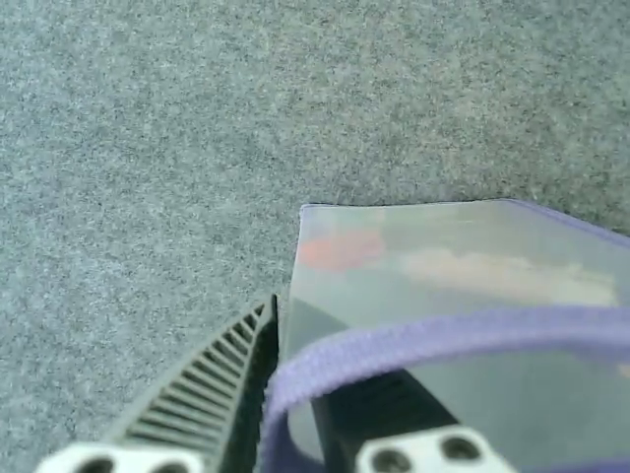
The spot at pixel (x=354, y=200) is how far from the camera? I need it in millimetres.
around 276mm

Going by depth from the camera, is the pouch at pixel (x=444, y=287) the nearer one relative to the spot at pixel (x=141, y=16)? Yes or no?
yes

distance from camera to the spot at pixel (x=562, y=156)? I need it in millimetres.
around 273mm

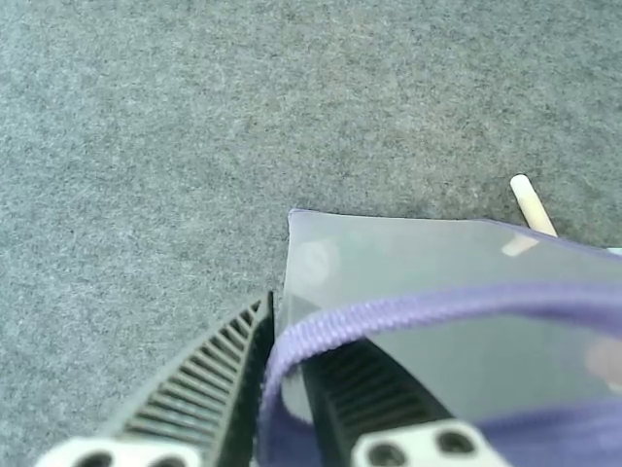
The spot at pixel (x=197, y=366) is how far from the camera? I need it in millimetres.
around 97mm

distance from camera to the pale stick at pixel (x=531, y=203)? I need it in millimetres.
around 285mm

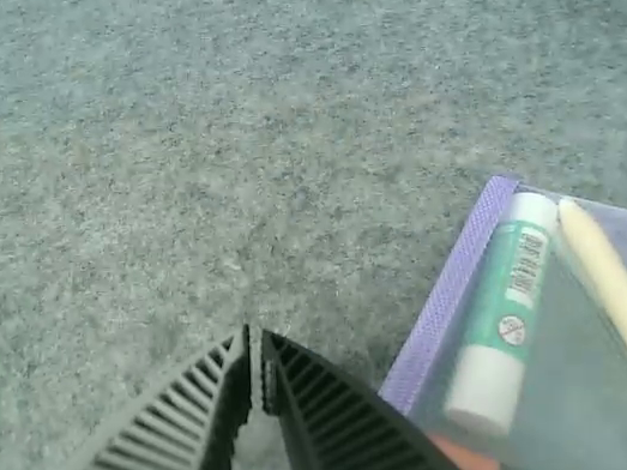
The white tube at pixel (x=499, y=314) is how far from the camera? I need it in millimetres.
around 181mm

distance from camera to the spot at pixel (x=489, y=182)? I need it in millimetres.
around 219mm

